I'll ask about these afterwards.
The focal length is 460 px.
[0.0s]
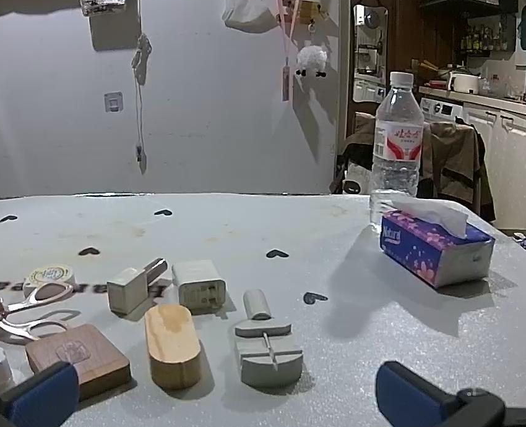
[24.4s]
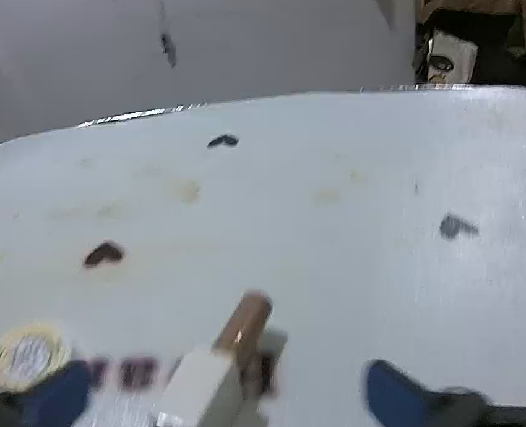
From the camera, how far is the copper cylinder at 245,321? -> 20 centimeters
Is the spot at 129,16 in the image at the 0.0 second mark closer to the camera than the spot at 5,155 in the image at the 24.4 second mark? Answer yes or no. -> no
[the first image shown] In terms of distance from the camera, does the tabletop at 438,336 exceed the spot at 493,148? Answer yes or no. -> no
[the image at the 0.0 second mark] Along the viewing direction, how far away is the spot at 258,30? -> 122 centimeters
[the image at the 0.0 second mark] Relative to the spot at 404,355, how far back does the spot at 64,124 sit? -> 92 centimeters
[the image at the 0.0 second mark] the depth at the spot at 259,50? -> 124 centimeters
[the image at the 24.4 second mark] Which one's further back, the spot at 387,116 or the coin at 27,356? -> the spot at 387,116
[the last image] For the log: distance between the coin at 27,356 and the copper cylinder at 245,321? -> 11 centimeters
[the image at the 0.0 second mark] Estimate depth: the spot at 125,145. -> 131 centimeters
